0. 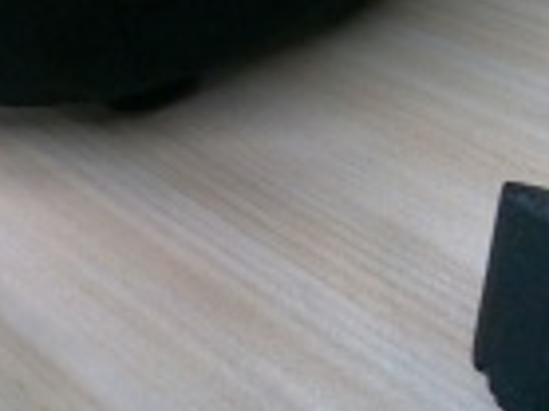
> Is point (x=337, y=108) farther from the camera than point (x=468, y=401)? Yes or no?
Yes
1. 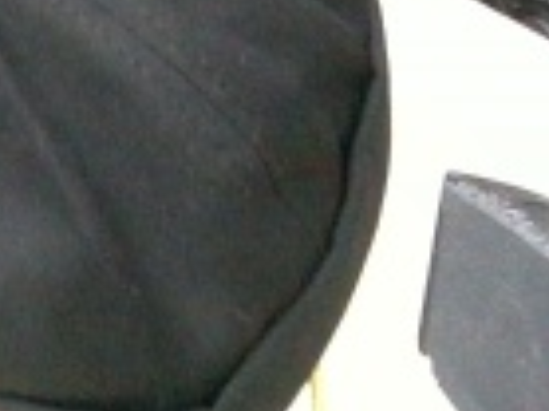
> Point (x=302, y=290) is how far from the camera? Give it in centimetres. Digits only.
20.3
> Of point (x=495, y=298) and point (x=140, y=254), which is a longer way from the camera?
point (x=140, y=254)
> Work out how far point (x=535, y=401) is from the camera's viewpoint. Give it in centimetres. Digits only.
9.0
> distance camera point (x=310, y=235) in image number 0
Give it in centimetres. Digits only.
15.5
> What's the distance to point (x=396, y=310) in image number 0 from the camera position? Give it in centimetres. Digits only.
14.7
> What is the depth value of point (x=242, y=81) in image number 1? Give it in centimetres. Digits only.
18.1
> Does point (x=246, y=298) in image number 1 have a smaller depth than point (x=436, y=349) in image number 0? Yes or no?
No
